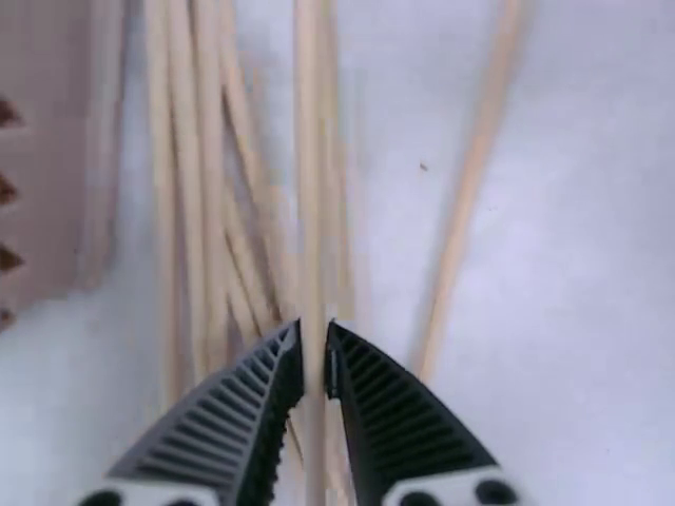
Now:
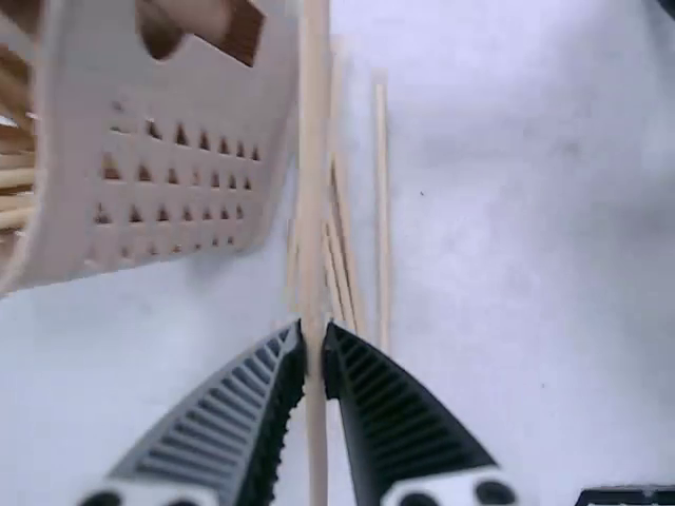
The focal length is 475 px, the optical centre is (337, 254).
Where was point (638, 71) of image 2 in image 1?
out of view
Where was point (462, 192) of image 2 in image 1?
[513, 140]
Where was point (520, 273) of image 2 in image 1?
[608, 292]
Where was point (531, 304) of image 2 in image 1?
[618, 342]
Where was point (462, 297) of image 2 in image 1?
[497, 336]
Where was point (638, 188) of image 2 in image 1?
out of view
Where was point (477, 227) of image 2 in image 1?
[536, 210]
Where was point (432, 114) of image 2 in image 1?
out of view
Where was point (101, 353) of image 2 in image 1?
out of view
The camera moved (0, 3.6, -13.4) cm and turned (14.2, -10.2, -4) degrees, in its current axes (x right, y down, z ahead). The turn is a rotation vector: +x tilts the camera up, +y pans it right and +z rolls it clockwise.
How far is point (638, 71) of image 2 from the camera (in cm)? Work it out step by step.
Same point in image 1: out of view, so can't triangulate
Depth ≈ 21.7 cm
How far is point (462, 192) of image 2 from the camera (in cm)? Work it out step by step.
Same point in image 1: (513, 140)
Lens distortion: small
Corrected for the turn = (513, 140) rotated by (-14.2, 10.2, 4) degrees = (615, 272)
Parallax in x = 615 - 462 = 153 px
Pixels from centre = 615 - 337 = 278 px
Depth = (focal length × move right - pixels from centre × move ahead) / parallax = (475 × 0 - 278 × (-13.4)) / 153 = (0 - (-3725.2)) / 153 = 3725.2 / 153 = 24.3 cm
